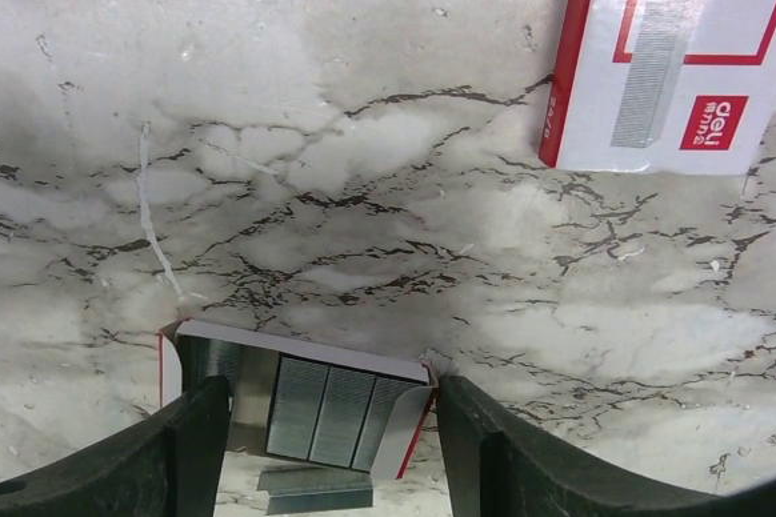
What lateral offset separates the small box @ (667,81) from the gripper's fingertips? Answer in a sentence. The left-right offset of the small box @ (667,81) with respect to the end effector is 6.4 centimeters right.
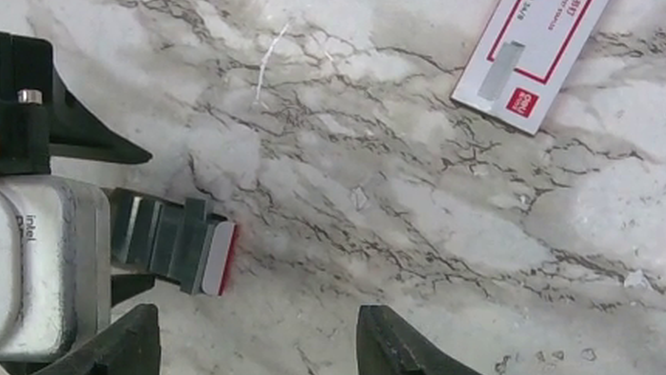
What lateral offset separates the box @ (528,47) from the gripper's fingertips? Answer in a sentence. The left-right offset of the box @ (528,47) with respect to the end effector is 11.0 centimeters right.
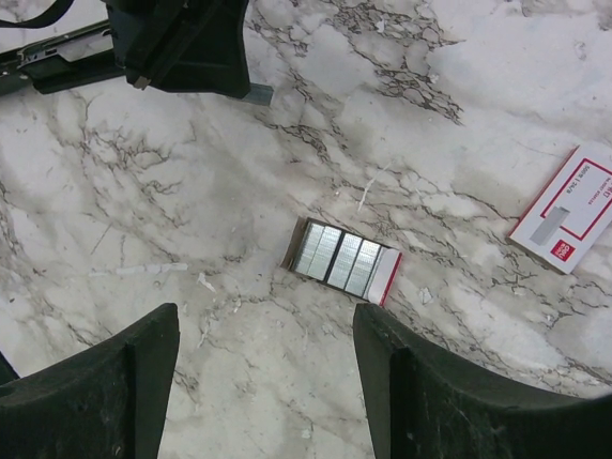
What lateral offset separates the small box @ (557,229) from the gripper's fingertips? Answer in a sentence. The left-right offset of the small box @ (557,229) with respect to the end effector is 16.9 centimeters right.
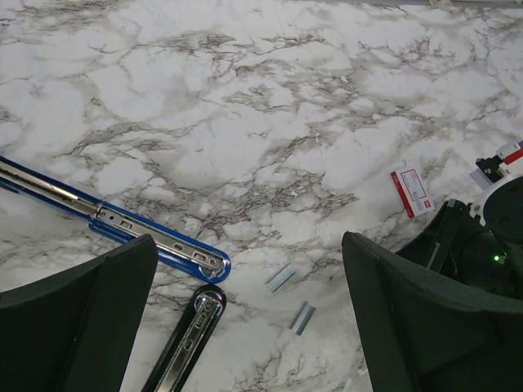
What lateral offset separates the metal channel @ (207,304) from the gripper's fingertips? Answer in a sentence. The left-right offset of the metal channel @ (207,304) with respect to the end effector is 5.0 centimeters left.
